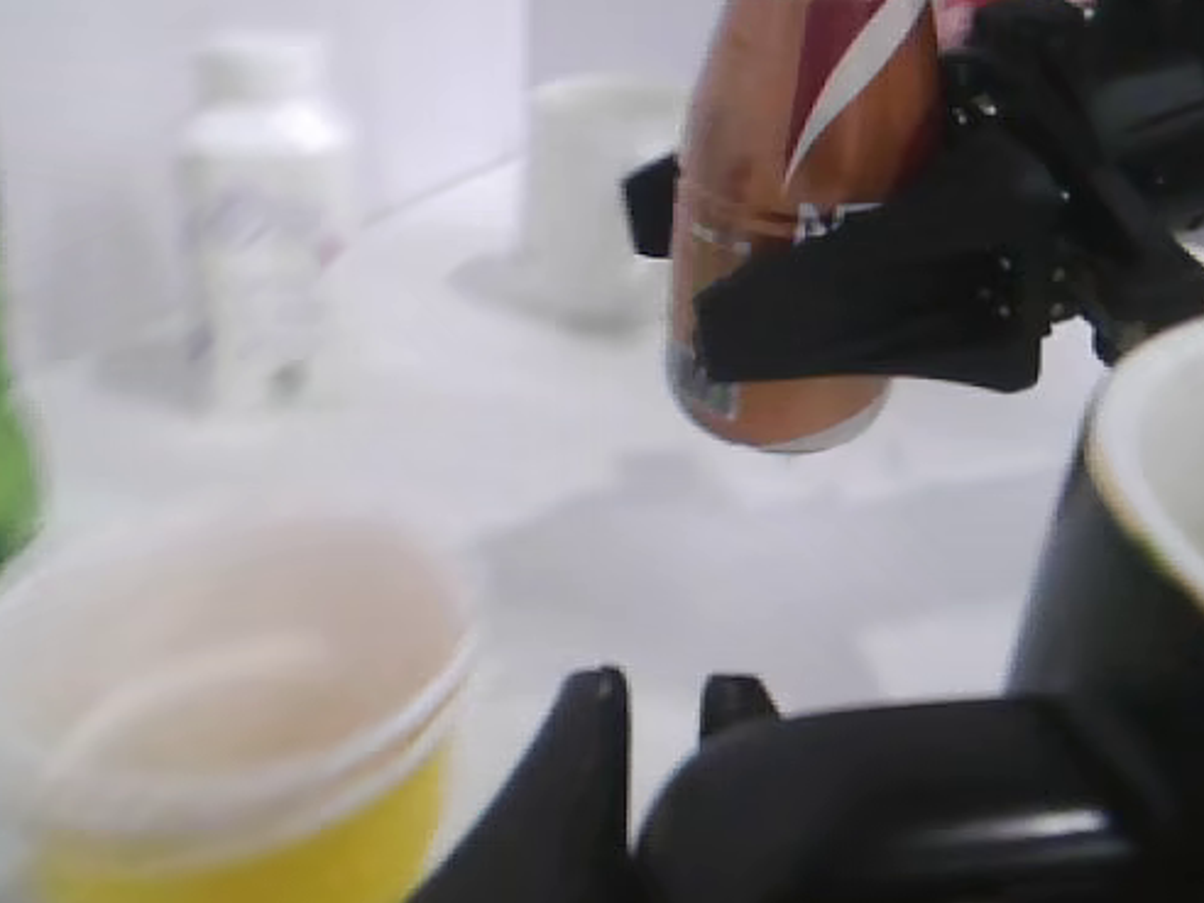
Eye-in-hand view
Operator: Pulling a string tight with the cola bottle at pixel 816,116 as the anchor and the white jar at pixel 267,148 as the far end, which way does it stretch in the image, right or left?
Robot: left
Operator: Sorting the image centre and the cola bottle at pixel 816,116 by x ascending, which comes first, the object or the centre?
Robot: the centre
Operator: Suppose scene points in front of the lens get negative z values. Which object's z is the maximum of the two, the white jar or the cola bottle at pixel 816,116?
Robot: the cola bottle
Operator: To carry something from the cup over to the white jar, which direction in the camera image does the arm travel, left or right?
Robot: left
